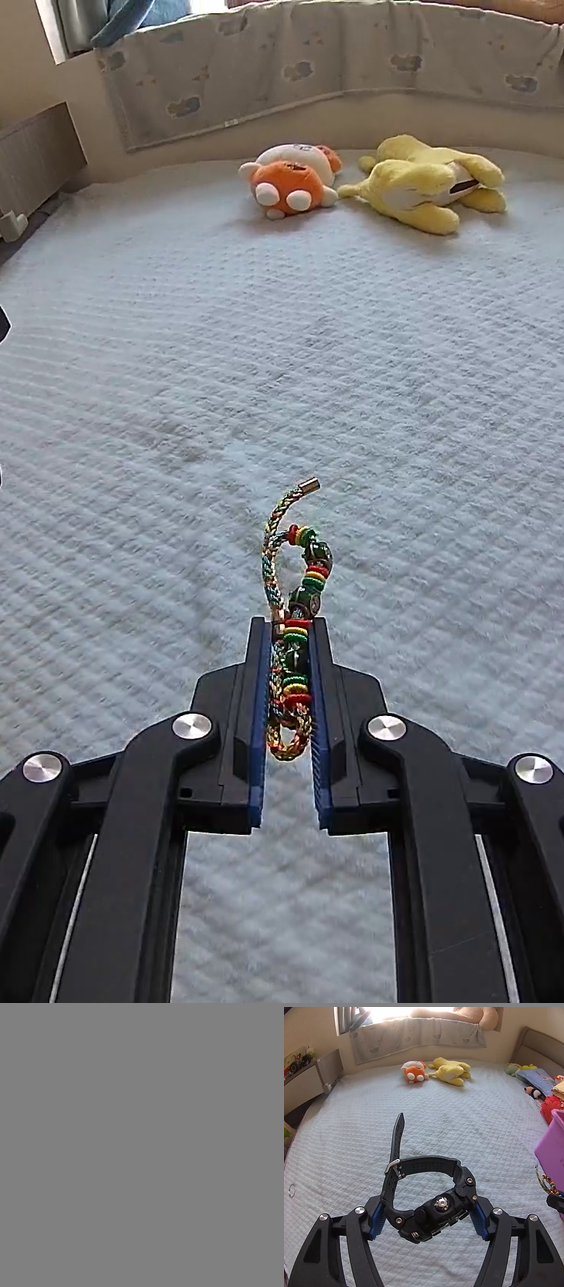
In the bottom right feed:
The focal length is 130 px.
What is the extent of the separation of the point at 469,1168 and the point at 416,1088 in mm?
465

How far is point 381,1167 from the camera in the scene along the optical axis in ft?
1.130

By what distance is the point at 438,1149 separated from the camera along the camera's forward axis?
1.240 ft

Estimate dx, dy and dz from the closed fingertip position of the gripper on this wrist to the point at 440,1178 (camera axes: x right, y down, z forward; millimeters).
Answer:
(36, 39, 193)

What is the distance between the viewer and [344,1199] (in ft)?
0.922

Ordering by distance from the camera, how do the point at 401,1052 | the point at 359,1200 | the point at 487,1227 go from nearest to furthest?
the point at 487,1227
the point at 359,1200
the point at 401,1052

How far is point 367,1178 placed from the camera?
321 mm

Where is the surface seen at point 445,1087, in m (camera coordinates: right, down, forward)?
(0.108, -0.300, 0.614)

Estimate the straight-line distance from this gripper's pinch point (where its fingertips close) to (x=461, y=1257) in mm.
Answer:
221

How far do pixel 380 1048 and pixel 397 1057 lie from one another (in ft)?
0.567

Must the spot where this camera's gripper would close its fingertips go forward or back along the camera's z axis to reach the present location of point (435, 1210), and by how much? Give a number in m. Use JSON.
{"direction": "back", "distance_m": 0.065}

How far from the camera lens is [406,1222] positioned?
0.065 m

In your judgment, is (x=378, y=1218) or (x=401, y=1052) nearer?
(x=378, y=1218)

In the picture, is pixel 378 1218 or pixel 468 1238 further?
pixel 468 1238

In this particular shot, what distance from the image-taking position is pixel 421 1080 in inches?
24.47

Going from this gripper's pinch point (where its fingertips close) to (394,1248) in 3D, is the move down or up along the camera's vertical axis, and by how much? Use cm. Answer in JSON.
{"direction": "down", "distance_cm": 17.8}

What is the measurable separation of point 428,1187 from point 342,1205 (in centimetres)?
23.3

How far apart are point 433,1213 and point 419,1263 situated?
0.247m

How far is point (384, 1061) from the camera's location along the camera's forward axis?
0.857m

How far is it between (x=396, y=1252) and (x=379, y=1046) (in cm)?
116.1

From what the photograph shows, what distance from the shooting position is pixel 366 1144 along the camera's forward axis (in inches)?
15.35

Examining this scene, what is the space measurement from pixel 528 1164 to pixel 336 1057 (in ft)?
4.085

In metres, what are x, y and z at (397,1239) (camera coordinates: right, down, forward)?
(-0.059, 0.198, 0.231)

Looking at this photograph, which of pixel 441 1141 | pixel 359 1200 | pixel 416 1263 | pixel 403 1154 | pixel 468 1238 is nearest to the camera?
pixel 416 1263

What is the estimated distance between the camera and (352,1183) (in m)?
0.309

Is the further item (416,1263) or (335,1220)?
(416,1263)

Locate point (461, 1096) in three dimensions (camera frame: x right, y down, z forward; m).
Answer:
(0.174, -0.237, 0.566)
